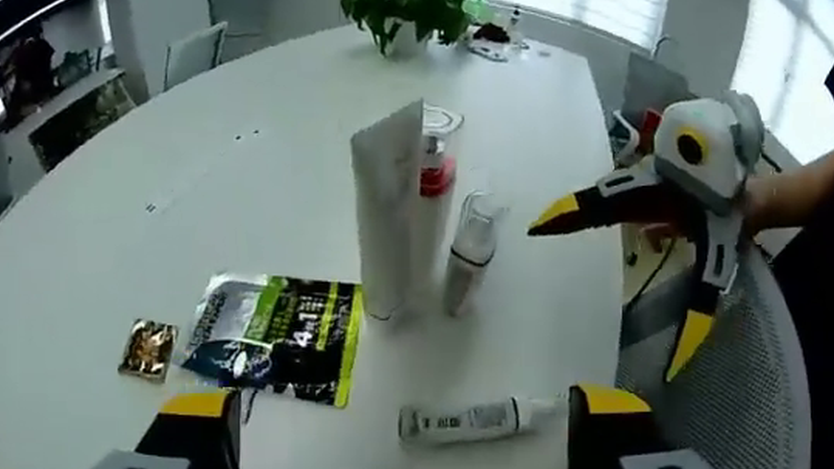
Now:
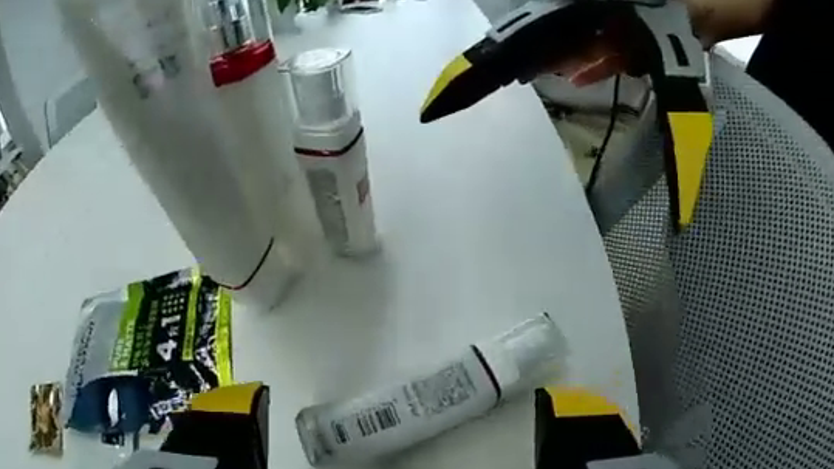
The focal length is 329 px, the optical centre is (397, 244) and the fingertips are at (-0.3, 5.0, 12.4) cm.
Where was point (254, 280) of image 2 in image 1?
[392, 315]
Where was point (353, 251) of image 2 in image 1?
[458, 312]
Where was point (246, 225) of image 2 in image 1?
[407, 281]
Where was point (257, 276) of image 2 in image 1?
[394, 312]
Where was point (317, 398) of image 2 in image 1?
[408, 399]
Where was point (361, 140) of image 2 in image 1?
[492, 257]
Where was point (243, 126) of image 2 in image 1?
[424, 223]
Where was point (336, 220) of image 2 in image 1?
[458, 295]
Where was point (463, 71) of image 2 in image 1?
[570, 211]
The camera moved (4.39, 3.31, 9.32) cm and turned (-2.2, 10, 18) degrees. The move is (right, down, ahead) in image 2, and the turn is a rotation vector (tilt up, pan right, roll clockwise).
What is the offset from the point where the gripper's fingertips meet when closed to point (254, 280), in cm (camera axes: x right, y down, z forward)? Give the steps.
Same point in image 1: (392, 315)
Lens distortion: too large to triangulate
Depth: about 16.1 cm
Right of the camera: about -7.6 cm
Down from the camera: about 1.9 cm
Offset = (right, down, depth) - fingertips = (-7.6, 1.9, 16.1) - (-0.3, 5.0, 12.4) = (-7.3, -3.1, 3.7) cm
Between the fingers? no
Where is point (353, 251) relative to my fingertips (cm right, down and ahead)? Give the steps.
Same point in image 1: (458, 312)
Lens distortion: small
Corrected for the turn = (458, 312) rotated by (2.2, -10, -18) degrees = (416, 285)
Disparity in x = 416 - 353 = 63 px
Pixels from centre = 416 - 397 = 19 px
Depth = (focal length * move right - pixels from centre * move ahead) / disparity = (329 * 4.39 - 19 * 9.32) / 63 = (1444.31 - 177.08) / 63 = 1267.23 / 63 = 20.1 cm
Right of the camera = (x - centre x) * depth / focal length = (353 - 397) * 20.1 / 329 = -2.7 cm
Down from the camera = (y - centre y) * depth / focal length = (251 - 244) * 20.1 / 329 = 0.4 cm
Offset = (right, down, depth) - fingertips = (-2.7, 0.4, 20.1) - (-0.3, 5.0, 12.4) = (-2.4, -4.6, 7.7) cm
Between the fingers? no
